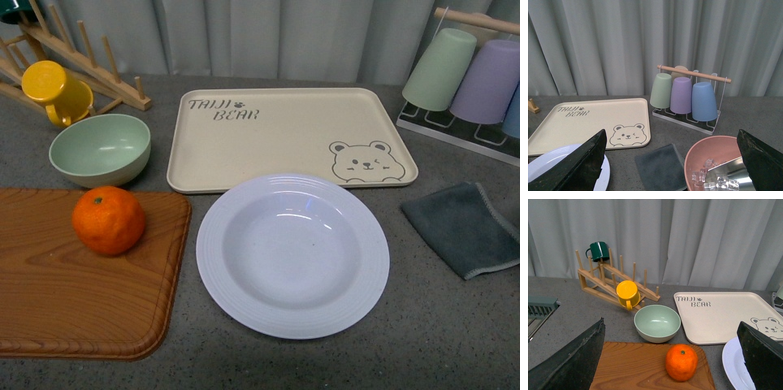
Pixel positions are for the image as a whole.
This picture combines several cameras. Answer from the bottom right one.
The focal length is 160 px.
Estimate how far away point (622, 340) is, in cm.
46.1
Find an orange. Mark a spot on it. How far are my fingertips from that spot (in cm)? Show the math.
Where the fingertips would meet: at (671, 325), depth ≈ 10.2 cm
Orange: at (682, 362), depth ≈ 32.8 cm
Ahead = object depth − fingertip depth = 32.8 − 10.2 = 22.6 cm
Right of the fingertips ≈ 4.6 cm
Down from the fingertips ≈ 11.7 cm
Straight-line distance = √(ahead² + right² + down²) = √(22.6² + 4.6² + 11.7²) = 25.9 cm
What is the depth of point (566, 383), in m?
0.064
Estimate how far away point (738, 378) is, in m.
0.352
